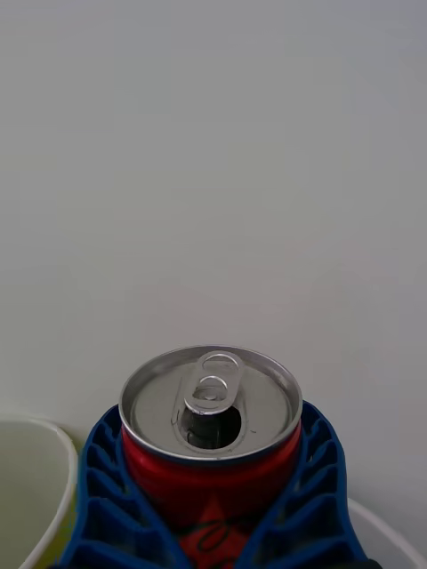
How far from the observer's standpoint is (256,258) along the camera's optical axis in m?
0.19

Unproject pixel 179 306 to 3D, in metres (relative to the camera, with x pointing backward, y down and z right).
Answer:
(-0.215, 0.013, -0.020)

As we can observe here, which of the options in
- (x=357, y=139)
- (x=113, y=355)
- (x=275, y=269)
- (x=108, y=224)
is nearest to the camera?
(x=357, y=139)

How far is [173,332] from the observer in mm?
223

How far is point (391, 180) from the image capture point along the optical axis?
0.17 m

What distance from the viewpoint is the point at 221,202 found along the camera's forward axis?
0.617ft

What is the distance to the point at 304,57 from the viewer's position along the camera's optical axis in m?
0.16

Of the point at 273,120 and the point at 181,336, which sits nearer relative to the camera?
the point at 273,120

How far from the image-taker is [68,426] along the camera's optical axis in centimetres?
28.8

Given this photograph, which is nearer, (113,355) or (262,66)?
(262,66)

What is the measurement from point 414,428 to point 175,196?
0.19 m

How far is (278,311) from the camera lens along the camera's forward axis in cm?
19.6

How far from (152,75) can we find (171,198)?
64mm

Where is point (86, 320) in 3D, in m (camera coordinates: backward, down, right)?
(-0.243, 0.025, -0.087)

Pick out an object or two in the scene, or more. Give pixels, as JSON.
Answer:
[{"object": "red can", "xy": [211, 462]}]

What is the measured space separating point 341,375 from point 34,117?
0.23 m

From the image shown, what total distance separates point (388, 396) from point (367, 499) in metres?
0.08

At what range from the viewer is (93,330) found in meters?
0.24
